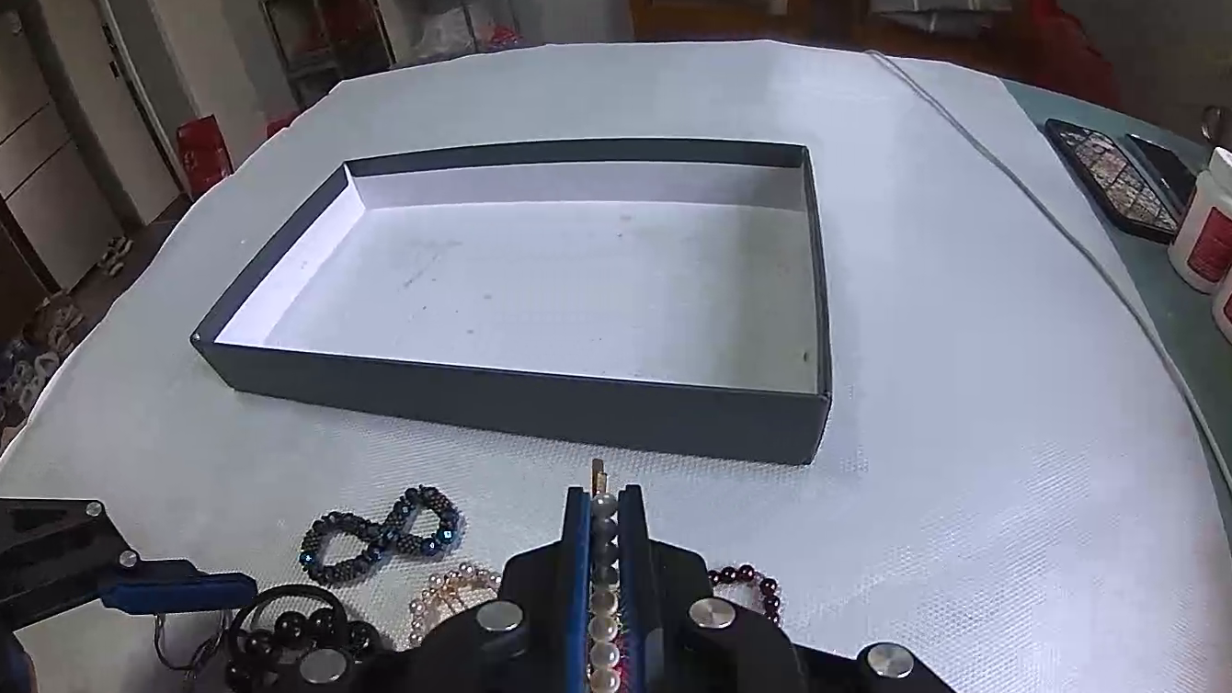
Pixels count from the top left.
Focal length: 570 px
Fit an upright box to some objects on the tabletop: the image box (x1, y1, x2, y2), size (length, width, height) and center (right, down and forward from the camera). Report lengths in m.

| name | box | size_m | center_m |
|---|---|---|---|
| gray open box | [192, 139, 831, 463] | [0.307, 0.178, 0.042] | [-0.057, -0.041, 0.266] |

